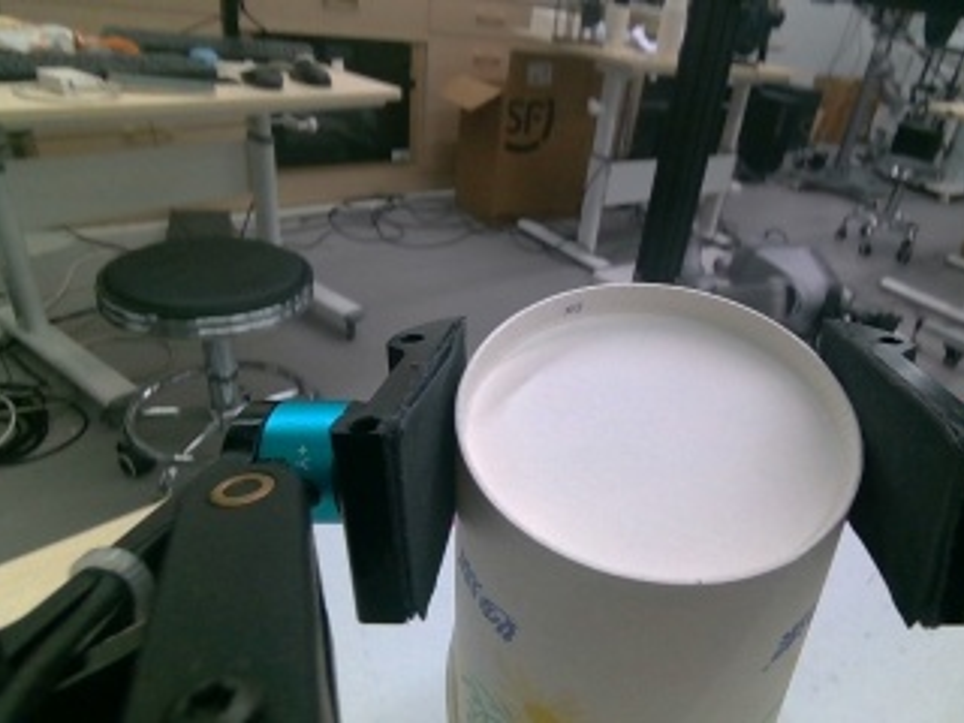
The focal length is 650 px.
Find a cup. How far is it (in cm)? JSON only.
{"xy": [655, 408], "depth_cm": 8.9}
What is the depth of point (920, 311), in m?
2.488
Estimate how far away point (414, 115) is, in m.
2.559
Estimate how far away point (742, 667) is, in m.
0.077
